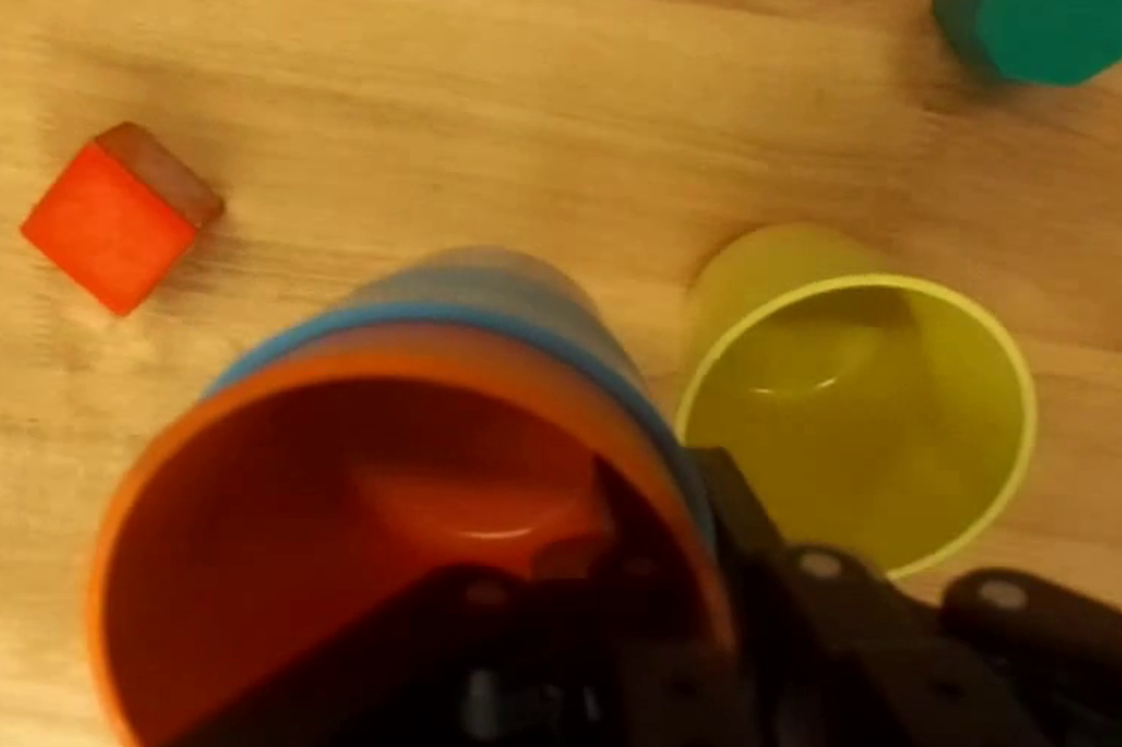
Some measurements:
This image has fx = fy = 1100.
- Estimate the width of the red block at (115, 220): is it above 2 centimetres?
A) Yes
B) No
- A) Yes
- Choose right or left: which side of the yellow cup is the red block at (115, 220) on in the image?
A) left
B) right
- A) left
- With the red block at (115, 220) as the fixed target, is the yellow cup moved down or up in the image?
A) down
B) up
- B) up
